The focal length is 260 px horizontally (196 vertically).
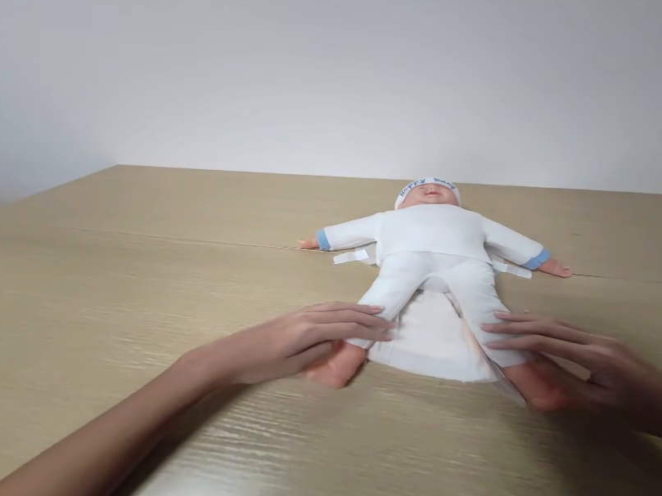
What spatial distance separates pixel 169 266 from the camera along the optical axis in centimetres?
51.7

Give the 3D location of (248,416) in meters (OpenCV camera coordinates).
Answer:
(-0.085, 0.235, 0.289)

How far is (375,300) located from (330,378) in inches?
4.70

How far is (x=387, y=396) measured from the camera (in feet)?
0.924

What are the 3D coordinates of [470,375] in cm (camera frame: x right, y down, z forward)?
(14.6, 17.7, 25.9)

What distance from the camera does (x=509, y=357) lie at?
26.2 centimetres

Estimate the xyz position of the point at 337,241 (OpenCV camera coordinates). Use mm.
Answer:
(14, -14, 456)

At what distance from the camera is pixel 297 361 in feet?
0.855

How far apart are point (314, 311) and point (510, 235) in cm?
34.0

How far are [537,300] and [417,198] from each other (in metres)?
0.284

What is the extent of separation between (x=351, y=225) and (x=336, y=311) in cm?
22.3

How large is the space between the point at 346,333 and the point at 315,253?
0.237 metres

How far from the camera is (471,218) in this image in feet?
1.290

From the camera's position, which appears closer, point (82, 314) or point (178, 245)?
point (82, 314)

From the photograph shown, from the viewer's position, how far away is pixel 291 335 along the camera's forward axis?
26.0cm

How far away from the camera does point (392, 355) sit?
0.298 m

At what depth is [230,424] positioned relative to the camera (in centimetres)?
28.7

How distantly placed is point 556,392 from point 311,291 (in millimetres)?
325

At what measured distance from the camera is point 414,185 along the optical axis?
0.463 metres
